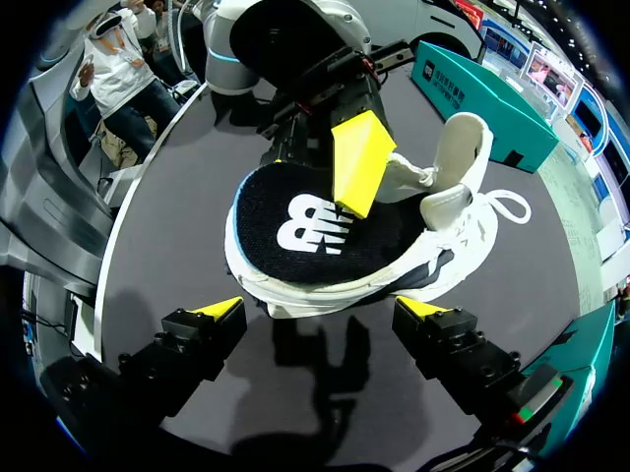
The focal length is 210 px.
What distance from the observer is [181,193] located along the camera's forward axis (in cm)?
26.1

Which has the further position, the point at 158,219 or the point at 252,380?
the point at 158,219

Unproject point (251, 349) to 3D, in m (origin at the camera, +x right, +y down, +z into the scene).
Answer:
(-0.066, 0.121, 0.171)

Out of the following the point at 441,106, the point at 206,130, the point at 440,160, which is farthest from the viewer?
the point at 441,106

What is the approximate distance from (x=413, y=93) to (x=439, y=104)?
0.283ft

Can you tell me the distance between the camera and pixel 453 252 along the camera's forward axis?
0.519ft

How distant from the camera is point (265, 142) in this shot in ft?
1.00

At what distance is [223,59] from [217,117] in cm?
20.7

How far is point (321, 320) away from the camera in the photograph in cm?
18.8

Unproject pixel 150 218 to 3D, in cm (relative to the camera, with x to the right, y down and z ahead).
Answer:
(-25.7, -1.1, 24.1)

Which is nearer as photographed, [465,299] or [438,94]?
[465,299]

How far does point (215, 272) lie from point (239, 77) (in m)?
0.24

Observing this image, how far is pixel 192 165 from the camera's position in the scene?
0.29m

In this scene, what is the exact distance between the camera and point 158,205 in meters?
0.25

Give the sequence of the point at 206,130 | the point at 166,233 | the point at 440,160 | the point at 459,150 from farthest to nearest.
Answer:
the point at 206,130 → the point at 166,233 → the point at 440,160 → the point at 459,150

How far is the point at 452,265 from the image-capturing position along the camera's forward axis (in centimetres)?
16.5

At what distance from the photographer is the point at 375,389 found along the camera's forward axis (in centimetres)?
15.2

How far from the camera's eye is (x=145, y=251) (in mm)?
216

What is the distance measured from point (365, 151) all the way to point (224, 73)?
0.786 ft

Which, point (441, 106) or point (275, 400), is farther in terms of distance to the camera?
point (441, 106)

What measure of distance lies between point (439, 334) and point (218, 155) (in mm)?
349

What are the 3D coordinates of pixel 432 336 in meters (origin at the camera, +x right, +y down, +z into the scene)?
(0.044, 0.043, 0.064)

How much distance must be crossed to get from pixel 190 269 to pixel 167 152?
26.3cm
